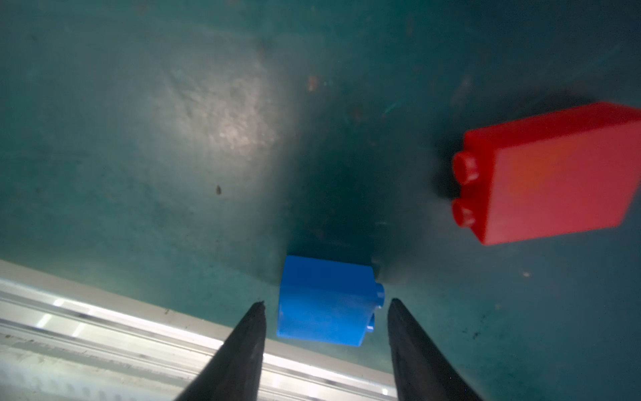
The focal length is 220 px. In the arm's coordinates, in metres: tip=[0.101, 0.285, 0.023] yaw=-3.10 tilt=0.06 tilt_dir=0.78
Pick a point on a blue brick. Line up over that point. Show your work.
Blue brick: at (322, 312)
Where the gripper would land: (320, 322)
Error right in the image ≈ 0.001 m
Error up in the image ≈ 0.005 m
Image right, in the arm's axes = (cos(yaw), sin(yaw)) = (cos(-3.10), sin(-3.10)) = (-0.999, -0.042)
Image up, in the arm's axes = (-sin(yaw), cos(yaw)) = (0.042, -0.999)
Move = error right × image right + error up × image up = 0.001 × (-0.999, -0.042) + 0.005 × (0.042, -0.999) = (-0.001, -0.005) m
Target = tip + move = (0.101, 0.285) + (-0.001, -0.005) = (0.100, 0.280) m
Distance to move = √((-0.001)² + (-0.005)²) = 0.005 m
Already lined up (within 0.02 m)? 0.005 < 0.02, so yes
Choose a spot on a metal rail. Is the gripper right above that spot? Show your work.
Metal rail: at (103, 333)
Where the gripper would land: (320, 322)
Error right in the image ≈ -0.126 m
Error up in the image ≈ -0.041 m
Image right, in the arm's axes = (cos(yaw), sin(yaw)) = (cos(-3.10), sin(-3.10)) = (-0.999, -0.042)
Image up, in the arm's axes = (-sin(yaw), cos(yaw)) = (0.042, -0.999)
Move = error right × image right + error up × image up = -0.126 × (-0.999, -0.042) + (-0.041) × (0.042, -0.999) = (0.124, 0.046) m
Target = tip + move = (0.101, 0.285) + (0.124, 0.046) = (0.225, 0.331) m
Distance to move = √(0.124² + 0.046²) = 0.132 m
Lined up (within 0.02 m)? 0.132 ≥ 0.02, so no
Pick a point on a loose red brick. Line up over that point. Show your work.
Loose red brick: at (555, 177)
Where the gripper would land: (320, 322)
Error right in the image ≈ 0.069 m
Error up in the image ≈ 0.063 m
Image right, in the arm's axes = (cos(yaw), sin(yaw)) = (cos(-3.10), sin(-3.10)) = (-0.999, -0.042)
Image up, in the arm's axes = (-sin(yaw), cos(yaw)) = (0.042, -0.999)
Move = error right × image right + error up × image up = 0.069 × (-0.999, -0.042) + 0.063 × (0.042, -0.999) = (-0.066, -0.066) m
Target = tip + move = (0.101, 0.285) + (-0.066, -0.066) = (0.035, 0.219) m
Distance to move = √((-0.066)² + (-0.066)²) = 0.093 m
Already lined up (within 0.02 m)? 0.093 ≥ 0.02, so no
